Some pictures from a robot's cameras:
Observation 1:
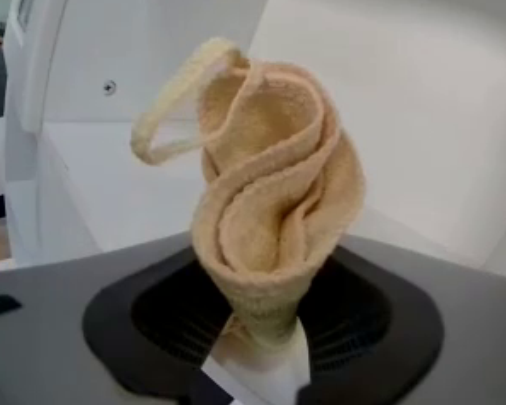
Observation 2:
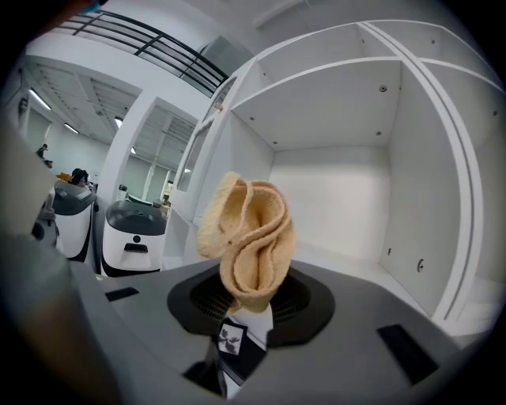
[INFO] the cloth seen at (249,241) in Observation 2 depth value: 76 mm.
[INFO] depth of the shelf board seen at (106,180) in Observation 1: 173 mm.
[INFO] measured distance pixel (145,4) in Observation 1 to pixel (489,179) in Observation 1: 383 mm.
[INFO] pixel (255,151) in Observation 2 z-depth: 387 mm.
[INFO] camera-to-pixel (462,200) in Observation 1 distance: 234 mm.
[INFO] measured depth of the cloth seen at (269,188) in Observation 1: 84 mm.
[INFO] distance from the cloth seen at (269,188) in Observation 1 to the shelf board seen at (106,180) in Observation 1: 141 mm.
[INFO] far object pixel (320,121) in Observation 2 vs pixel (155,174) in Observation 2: Pixel (155,174) in Observation 2.
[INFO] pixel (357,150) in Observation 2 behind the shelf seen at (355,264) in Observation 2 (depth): 47 mm.
